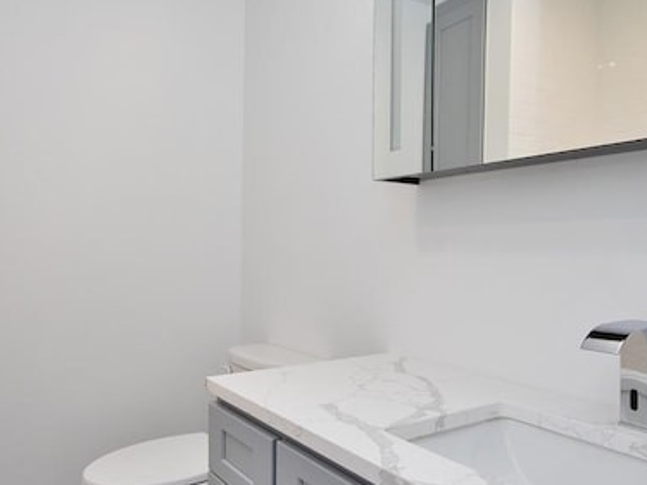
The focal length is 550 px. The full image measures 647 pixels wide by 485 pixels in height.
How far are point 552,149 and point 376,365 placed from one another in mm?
648

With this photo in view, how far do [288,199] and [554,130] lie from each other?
1.11 m

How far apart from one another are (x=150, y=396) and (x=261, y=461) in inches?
48.2

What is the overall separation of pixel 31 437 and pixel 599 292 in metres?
1.84

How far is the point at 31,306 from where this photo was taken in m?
1.88

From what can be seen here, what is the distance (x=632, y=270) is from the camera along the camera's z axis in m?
1.04

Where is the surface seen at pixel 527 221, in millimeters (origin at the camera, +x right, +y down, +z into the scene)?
(444, -45, 1227)

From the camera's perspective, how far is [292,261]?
2016mm

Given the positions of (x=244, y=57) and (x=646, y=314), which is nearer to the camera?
(x=646, y=314)

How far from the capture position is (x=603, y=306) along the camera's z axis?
1.08 meters

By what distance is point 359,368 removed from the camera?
1.34 meters

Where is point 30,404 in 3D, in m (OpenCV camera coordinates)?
(-1.03, 0.57, 1.88)

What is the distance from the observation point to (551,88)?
1.12 meters

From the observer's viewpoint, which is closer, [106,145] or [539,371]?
[539,371]

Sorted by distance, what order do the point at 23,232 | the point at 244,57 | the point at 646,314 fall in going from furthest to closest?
1. the point at 244,57
2. the point at 23,232
3. the point at 646,314

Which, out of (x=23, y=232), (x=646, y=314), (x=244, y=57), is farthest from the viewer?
(x=244, y=57)

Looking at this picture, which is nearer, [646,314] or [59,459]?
[646,314]

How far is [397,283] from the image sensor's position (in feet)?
5.11

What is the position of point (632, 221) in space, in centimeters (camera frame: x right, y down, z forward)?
(57, -4, 104)

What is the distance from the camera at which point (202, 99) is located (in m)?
2.26

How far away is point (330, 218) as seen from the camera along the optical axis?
1.83 metres

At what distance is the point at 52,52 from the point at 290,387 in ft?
5.07

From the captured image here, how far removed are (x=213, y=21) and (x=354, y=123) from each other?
960mm
